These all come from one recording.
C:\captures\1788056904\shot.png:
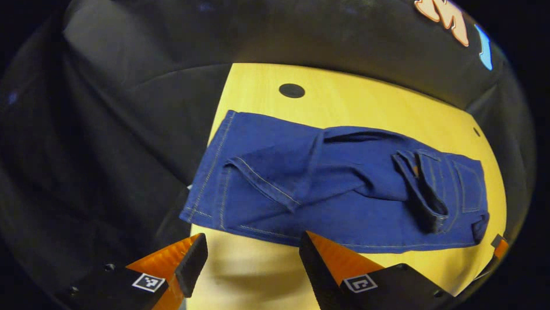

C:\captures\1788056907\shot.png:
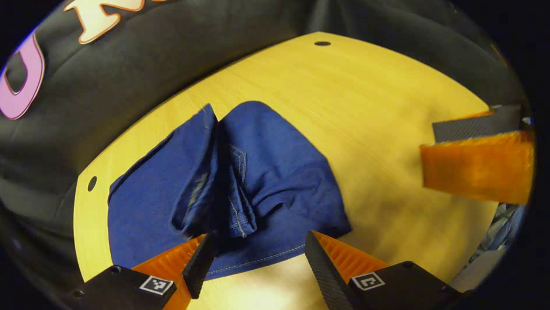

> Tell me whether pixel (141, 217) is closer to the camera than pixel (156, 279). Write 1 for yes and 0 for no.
0
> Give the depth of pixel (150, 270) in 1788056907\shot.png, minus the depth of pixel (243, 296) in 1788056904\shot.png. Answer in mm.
-109 millimetres
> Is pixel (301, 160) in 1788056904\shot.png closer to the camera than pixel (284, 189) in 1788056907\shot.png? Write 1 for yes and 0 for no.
0
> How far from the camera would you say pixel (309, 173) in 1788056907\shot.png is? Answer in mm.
202 millimetres
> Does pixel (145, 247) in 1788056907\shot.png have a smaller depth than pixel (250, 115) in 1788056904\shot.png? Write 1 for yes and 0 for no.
1
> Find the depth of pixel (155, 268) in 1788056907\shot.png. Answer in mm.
68 millimetres
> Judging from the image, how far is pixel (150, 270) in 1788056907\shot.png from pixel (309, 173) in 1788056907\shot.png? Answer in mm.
179 millimetres
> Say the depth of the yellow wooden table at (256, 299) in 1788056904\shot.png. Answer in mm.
171 millimetres
